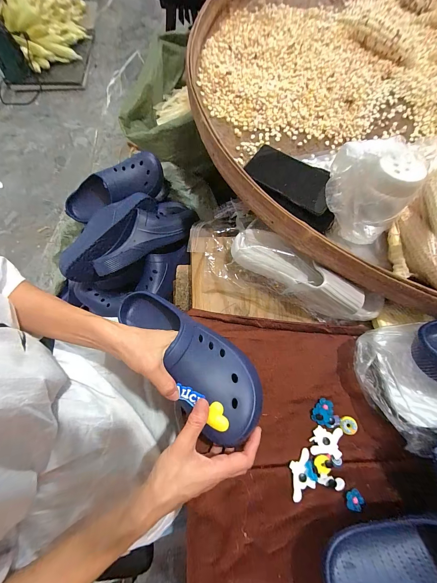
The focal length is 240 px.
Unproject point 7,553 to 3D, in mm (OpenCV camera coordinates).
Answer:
(-247, 306, 284)

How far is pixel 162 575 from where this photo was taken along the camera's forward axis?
793 millimetres

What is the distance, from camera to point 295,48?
59.4 centimetres

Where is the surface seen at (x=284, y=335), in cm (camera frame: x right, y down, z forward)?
(11.3, 7.6, 41.5)

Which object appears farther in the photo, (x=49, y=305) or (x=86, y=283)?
(x=86, y=283)

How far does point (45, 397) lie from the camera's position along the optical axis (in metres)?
0.27

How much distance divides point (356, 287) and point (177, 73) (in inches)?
49.60

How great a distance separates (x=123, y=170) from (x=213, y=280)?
0.46 meters

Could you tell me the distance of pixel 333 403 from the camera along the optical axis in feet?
1.26

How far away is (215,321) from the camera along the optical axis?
1.370ft

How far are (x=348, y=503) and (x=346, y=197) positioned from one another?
0.44 m

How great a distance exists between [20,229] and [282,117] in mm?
1387

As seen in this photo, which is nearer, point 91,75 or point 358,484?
point 358,484

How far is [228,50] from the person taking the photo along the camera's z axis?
23.93 inches

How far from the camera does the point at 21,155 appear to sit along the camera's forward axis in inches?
62.26

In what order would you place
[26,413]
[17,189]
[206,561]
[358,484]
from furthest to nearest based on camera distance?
[17,189]
[358,484]
[206,561]
[26,413]

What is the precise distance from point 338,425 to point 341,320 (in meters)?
0.17

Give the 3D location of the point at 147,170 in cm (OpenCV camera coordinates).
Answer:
(-19.8, -33.8, 67.9)

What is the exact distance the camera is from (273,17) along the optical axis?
2.177ft

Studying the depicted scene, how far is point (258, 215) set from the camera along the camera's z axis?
1.320 ft

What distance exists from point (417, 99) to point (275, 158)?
1.350ft

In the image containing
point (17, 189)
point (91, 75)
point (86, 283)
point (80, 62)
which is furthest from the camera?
point (91, 75)
